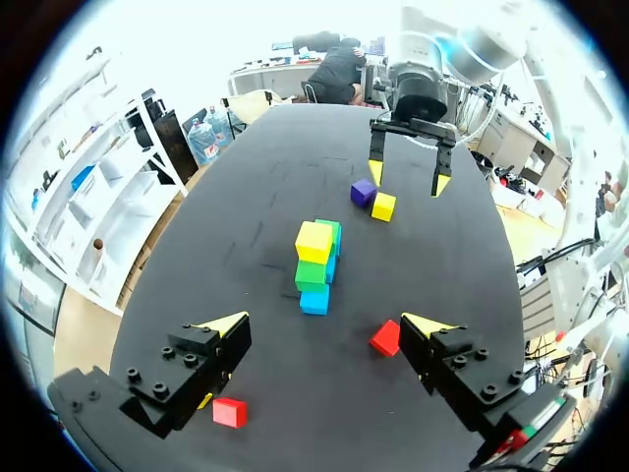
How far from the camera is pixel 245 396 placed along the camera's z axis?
0.182 m

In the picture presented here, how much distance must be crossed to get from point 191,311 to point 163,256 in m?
0.136

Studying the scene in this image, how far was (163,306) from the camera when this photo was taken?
244mm

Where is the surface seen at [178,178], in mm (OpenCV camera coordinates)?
(-1195, -510, 1338)

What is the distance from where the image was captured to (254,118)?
143.1 cm

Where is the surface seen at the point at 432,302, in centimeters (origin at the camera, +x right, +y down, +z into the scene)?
(14.7, 8.3, 24.3)

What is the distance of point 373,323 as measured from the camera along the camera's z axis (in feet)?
0.768

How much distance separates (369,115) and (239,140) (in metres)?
0.412

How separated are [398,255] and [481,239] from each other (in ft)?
0.583

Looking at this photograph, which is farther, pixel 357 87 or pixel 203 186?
pixel 357 87

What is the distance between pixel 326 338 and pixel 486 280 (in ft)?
0.860

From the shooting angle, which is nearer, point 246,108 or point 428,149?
point 428,149

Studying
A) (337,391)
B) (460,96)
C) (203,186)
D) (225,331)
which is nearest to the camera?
(225,331)

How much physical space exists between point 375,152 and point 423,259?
0.170 m

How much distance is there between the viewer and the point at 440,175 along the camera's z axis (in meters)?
0.259

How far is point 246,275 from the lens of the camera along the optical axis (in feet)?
0.903

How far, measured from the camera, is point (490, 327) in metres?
0.209

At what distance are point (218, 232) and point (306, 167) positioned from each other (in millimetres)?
215

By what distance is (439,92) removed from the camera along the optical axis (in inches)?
7.17

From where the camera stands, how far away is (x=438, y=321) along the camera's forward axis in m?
0.227

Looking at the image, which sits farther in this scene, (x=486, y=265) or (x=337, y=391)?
(x=486, y=265)

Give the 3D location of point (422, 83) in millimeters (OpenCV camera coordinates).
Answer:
(123, -198, 182)

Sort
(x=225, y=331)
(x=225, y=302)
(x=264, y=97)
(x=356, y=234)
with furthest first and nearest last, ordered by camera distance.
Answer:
(x=264, y=97) → (x=356, y=234) → (x=225, y=302) → (x=225, y=331)
